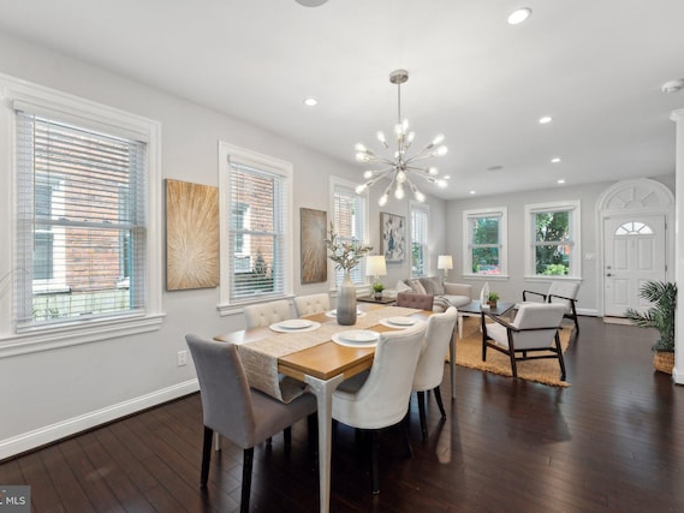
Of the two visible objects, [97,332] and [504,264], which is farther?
[504,264]

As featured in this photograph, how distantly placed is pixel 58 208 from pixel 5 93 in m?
0.77

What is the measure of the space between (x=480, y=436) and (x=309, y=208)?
3.11 meters

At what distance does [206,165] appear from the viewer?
3.20 metres

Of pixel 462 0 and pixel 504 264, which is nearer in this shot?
pixel 462 0

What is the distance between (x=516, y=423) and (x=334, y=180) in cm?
358

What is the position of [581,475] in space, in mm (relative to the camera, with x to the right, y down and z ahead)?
(1413, 1296, 2000)

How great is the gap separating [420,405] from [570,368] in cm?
254

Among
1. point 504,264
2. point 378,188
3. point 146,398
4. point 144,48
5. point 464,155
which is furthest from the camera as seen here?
point 504,264

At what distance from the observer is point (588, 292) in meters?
6.94

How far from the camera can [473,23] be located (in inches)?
83.4

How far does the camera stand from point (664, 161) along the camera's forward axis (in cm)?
537

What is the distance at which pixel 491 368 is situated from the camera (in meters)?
3.75

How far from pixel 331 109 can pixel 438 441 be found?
10.1ft

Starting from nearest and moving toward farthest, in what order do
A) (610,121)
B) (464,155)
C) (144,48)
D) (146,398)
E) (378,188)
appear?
(144,48)
(146,398)
(610,121)
(464,155)
(378,188)

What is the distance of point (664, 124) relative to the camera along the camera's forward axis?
3838mm

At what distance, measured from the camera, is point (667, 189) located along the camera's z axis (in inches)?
244

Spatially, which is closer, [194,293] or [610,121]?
[194,293]

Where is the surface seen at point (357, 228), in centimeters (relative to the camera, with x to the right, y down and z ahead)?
(24, -45, 538)

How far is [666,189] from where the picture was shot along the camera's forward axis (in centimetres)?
620

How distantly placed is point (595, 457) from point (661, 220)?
622 cm

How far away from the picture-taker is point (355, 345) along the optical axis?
209 cm

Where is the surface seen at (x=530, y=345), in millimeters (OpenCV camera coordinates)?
(1977, 936, 3532)
